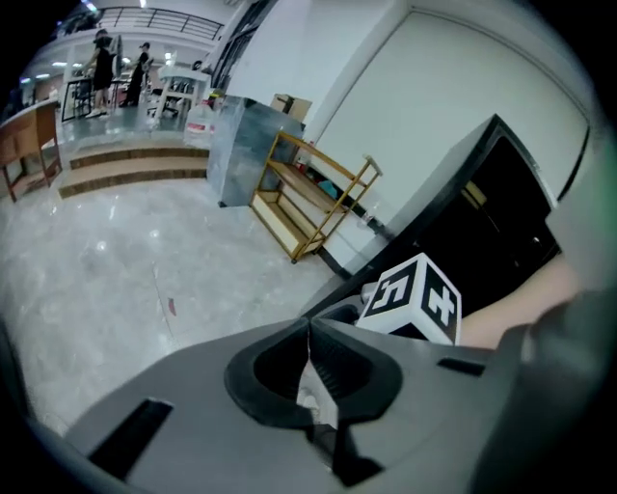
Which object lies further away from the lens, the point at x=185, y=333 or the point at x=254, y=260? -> point at x=254, y=260
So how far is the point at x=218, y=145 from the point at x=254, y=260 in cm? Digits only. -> 98.3
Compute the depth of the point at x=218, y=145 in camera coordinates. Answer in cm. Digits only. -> 93.9
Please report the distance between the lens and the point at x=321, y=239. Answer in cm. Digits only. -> 116.1
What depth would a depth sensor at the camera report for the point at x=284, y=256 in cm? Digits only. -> 108.3
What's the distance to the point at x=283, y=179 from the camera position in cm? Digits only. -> 94.0
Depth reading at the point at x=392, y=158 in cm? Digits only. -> 86.1
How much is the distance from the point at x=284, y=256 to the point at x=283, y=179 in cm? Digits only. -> 54.4
